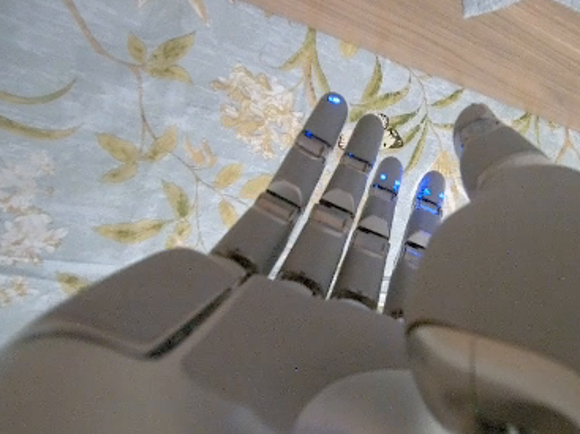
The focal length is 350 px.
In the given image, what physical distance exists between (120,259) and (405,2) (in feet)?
1.037

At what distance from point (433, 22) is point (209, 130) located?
223 mm

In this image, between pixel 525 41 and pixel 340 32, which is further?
pixel 340 32

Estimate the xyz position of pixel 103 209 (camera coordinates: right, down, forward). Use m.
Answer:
(-0.151, -0.006, 0.353)

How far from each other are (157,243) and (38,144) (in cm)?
10.9

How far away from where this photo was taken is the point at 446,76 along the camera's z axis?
39.6cm

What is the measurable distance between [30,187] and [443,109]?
40.6 cm

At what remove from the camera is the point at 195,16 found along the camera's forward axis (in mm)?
347

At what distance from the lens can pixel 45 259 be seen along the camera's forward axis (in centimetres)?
35.0

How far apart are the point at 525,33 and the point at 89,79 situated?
0.361m

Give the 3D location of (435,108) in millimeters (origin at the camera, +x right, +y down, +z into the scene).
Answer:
(180, -125, 408)

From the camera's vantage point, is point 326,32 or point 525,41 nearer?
point 525,41

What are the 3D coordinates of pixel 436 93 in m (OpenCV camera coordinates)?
(0.181, -0.141, 0.406)

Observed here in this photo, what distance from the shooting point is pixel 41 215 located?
34.6cm

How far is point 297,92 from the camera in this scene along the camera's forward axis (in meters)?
0.373

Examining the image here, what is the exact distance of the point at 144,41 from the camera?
34.3 centimetres

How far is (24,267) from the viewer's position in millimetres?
348

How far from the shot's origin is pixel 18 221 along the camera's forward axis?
34.3 cm

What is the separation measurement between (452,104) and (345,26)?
0.564 feet

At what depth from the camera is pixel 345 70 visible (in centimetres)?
37.9
